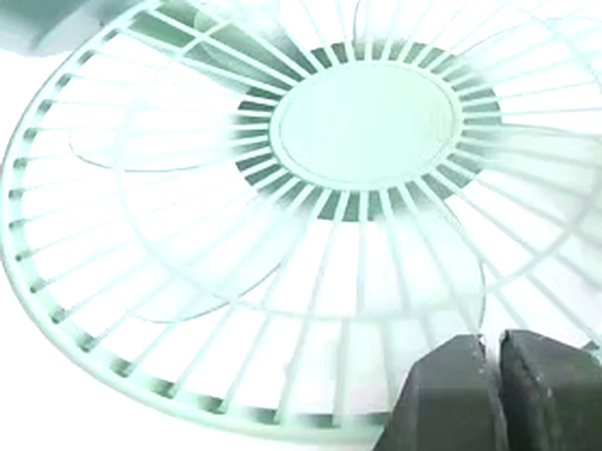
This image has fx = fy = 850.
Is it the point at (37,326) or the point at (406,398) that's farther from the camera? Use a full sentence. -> Comparing how far the point at (37,326) and the point at (406,398) are from the camera, the farther is the point at (37,326).
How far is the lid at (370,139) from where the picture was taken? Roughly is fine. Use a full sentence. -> From the lens, the lid at (370,139) is about 130 mm away.
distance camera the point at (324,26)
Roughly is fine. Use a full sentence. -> From where the picture was taken, the point at (324,26) is about 150 mm away.
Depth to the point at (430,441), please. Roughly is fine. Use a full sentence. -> The distance between the camera and the point at (430,441) comes out to 72 mm.
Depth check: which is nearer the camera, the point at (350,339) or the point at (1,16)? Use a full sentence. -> Between the point at (350,339) and the point at (1,16), the one that comes first in depth is the point at (350,339).
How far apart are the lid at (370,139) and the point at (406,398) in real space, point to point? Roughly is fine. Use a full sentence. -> The 3D distance between the lid at (370,139) and the point at (406,398) comes to 55 mm.
